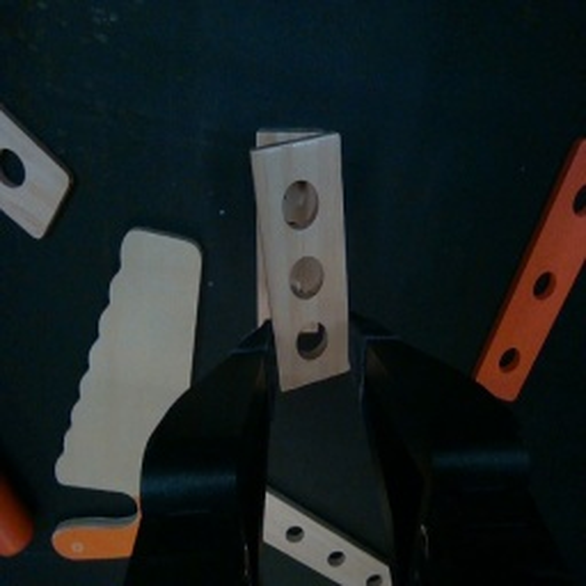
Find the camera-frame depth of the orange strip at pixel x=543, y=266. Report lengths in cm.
about 18.7 cm
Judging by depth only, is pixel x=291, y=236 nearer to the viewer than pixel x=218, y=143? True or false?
true
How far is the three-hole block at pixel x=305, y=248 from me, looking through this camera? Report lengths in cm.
about 12.0 cm
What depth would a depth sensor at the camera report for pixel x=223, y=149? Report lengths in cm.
about 15.8 cm
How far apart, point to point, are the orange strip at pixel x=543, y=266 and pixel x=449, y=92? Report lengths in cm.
about 8.9 cm
